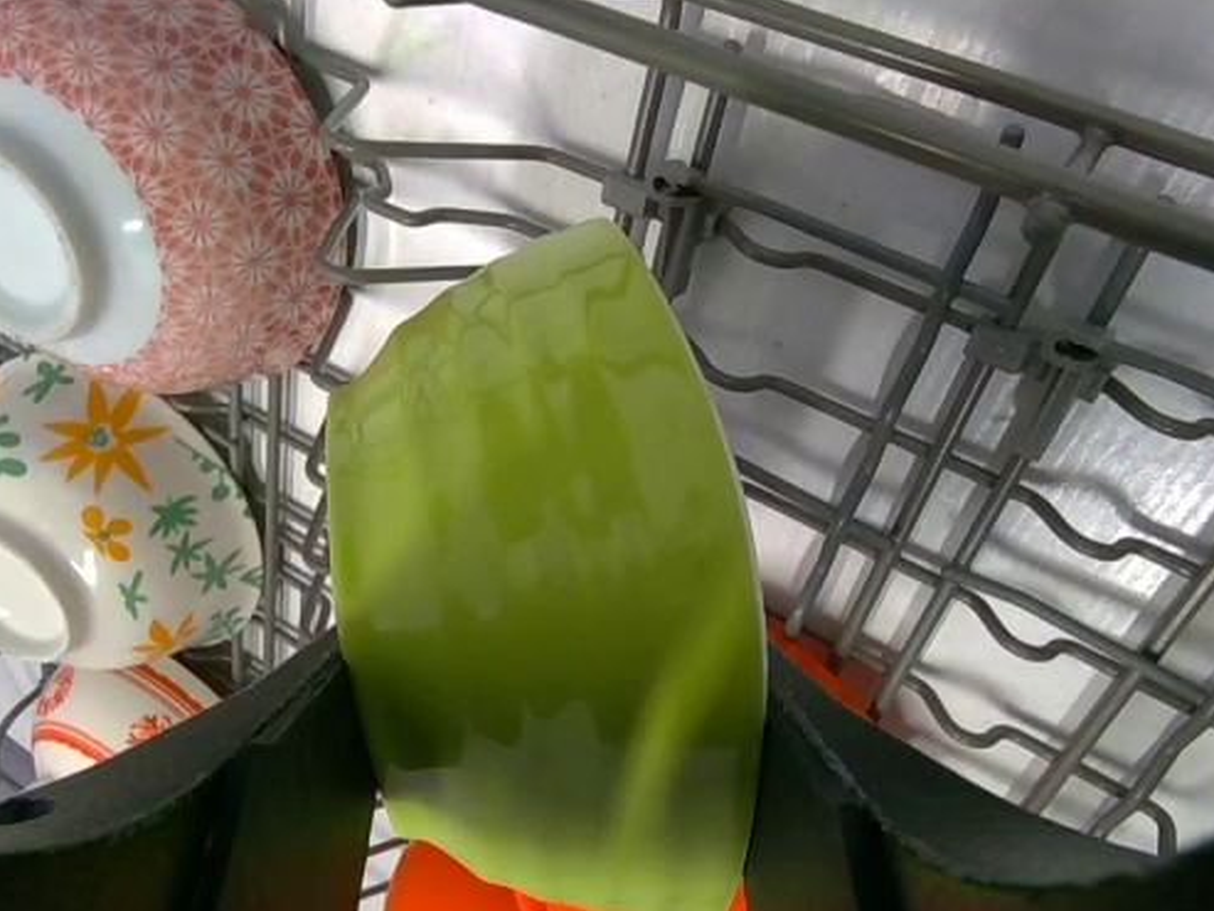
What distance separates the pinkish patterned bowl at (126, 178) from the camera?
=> The depth is 21.7 centimetres.
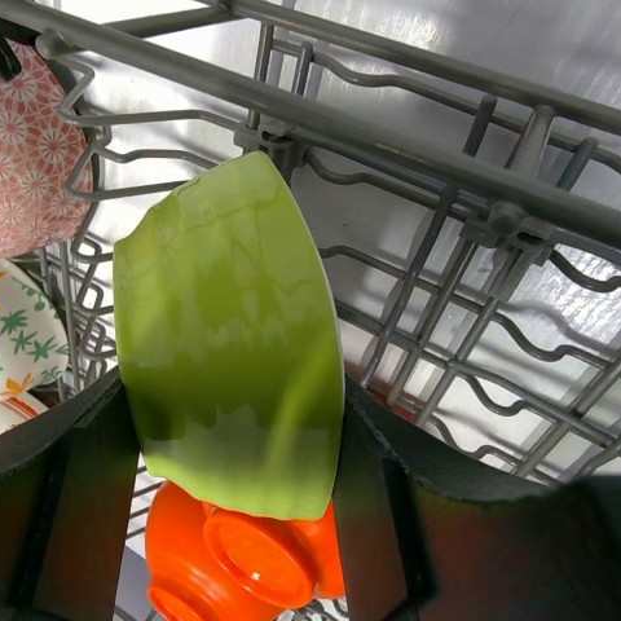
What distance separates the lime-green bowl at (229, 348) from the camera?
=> The depth is 11.1 centimetres.
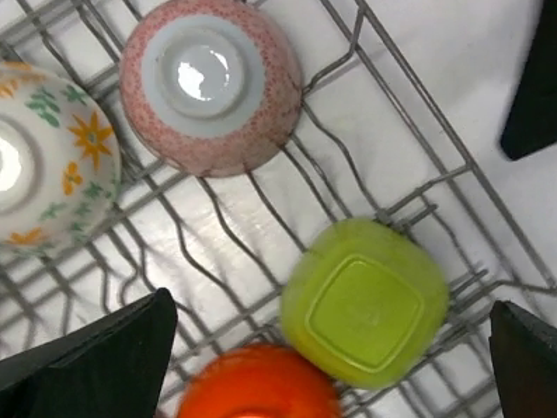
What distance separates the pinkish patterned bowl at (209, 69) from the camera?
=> The depth is 30.5 centimetres.
